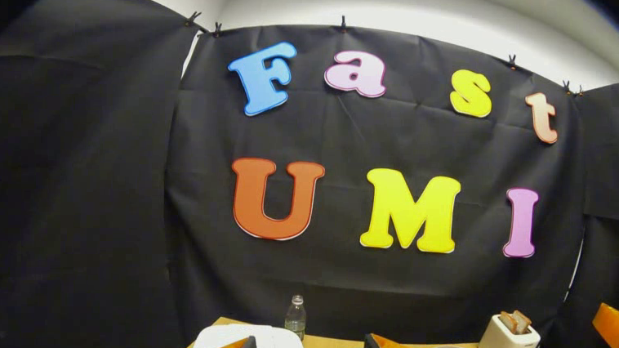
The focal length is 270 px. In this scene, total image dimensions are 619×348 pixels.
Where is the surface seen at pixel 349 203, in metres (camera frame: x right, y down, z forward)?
(0.125, 0.102, 0.809)

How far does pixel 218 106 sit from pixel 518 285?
4.422ft

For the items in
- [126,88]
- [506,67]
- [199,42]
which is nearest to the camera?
[126,88]

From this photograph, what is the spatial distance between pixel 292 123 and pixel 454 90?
596 millimetres

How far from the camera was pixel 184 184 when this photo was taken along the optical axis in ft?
2.718

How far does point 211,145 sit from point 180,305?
0.691 meters

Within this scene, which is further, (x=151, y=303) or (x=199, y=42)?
(x=199, y=42)

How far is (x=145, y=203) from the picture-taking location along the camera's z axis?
73.2 centimetres

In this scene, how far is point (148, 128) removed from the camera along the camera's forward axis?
75.6 cm

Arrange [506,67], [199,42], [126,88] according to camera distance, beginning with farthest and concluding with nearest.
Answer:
1. [199,42]
2. [506,67]
3. [126,88]

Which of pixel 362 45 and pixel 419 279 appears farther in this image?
pixel 362 45

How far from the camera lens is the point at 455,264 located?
716 mm

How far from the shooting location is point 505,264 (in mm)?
668

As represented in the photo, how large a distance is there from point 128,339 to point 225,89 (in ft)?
3.469

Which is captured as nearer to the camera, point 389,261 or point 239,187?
point 389,261

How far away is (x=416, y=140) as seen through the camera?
80.6 centimetres

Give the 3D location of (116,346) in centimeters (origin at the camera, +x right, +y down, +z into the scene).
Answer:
(-63.0, 55.2, 46.5)

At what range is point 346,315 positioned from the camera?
72.9 cm

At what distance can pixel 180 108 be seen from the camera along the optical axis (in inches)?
34.53

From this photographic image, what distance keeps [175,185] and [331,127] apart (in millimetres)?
570

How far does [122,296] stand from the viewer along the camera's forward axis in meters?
0.564

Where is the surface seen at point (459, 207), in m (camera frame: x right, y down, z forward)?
(0.492, 0.105, 0.751)

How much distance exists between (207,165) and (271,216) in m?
0.304
